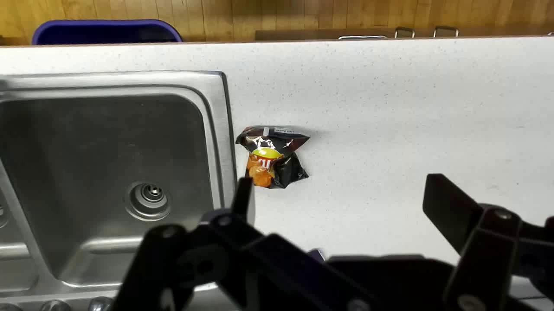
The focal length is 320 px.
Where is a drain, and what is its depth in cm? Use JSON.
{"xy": [149, 208], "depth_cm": 78.7}
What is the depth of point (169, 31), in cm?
82.5
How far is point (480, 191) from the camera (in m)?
0.644
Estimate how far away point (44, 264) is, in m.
0.659
